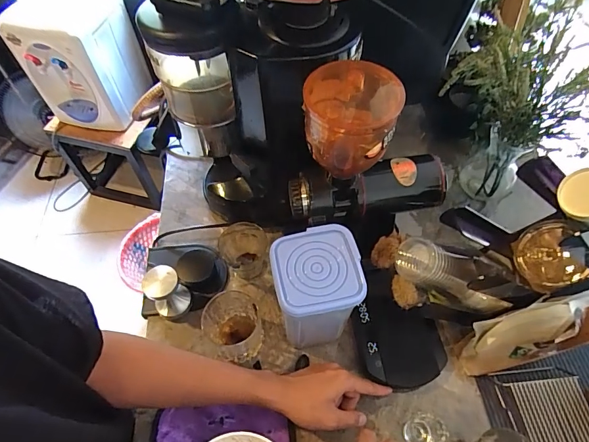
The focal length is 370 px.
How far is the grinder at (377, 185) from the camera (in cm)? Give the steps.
Opposite edges: (288, 200), (446, 178)
Actual span ≈ 22.3 cm
Span in pixels = sqrt((446 - 288)^2 + (200 - 178)^2) = 160 px
Depth = focal length * actual span / span in pixels = 370 * 22.3 / 160 = 51.6 cm
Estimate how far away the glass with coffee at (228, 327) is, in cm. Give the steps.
Opposite edges: (233, 289), (233, 362)
Actual span ≈ 10.9 cm
Span in pixels = 362 - 289 = 73 px
Depth = focal length * actual span / span in pixels = 370 * 10.9 / 73 = 55.2 cm
